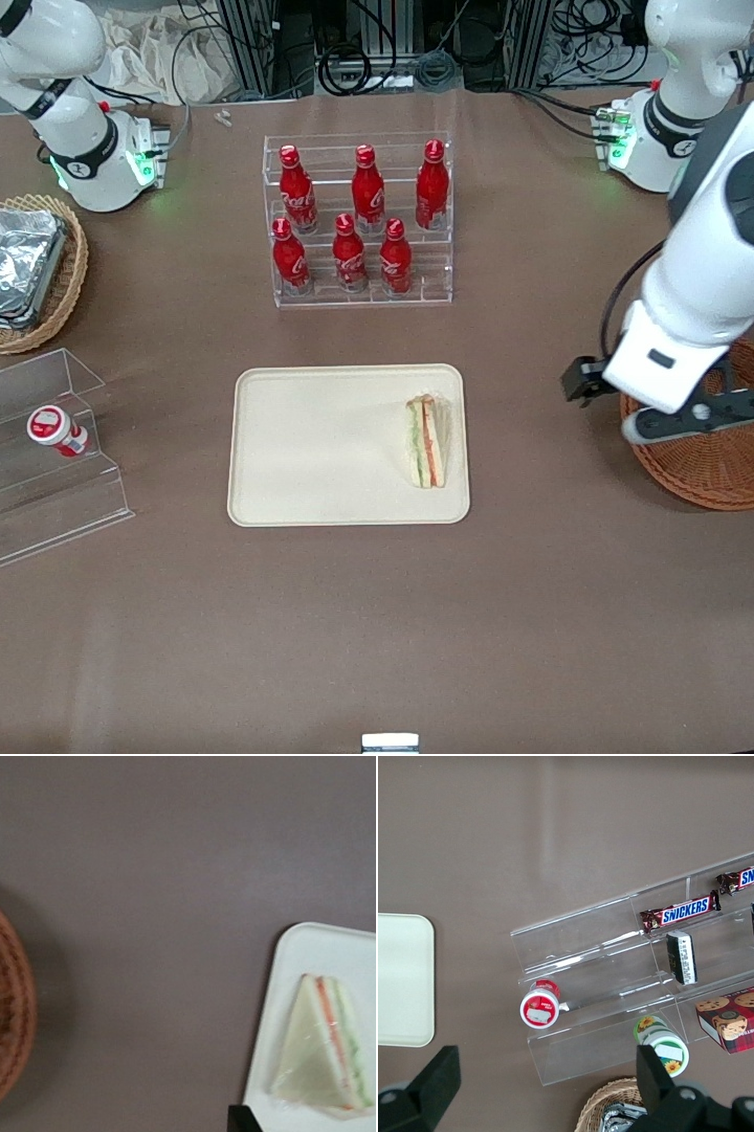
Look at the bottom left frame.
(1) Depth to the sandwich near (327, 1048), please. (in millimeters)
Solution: 511
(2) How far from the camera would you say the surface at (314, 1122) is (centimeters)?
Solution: 51.9
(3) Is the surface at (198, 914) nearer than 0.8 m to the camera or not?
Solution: Yes.
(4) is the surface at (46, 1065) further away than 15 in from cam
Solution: Yes.
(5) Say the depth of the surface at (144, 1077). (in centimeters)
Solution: 50.2
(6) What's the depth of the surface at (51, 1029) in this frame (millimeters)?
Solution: 487
